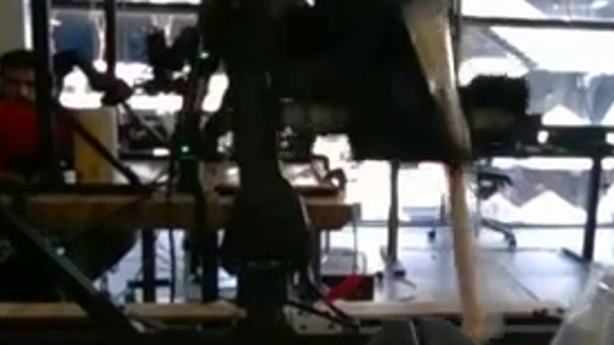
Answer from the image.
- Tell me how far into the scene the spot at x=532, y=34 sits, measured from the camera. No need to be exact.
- roughly 15 feet
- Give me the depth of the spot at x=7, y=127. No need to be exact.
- roughly 6 feet
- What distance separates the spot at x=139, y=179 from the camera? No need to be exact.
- roughly 6 feet
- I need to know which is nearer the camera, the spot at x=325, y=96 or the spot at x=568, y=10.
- the spot at x=325, y=96
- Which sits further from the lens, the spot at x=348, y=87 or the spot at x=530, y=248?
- the spot at x=530, y=248
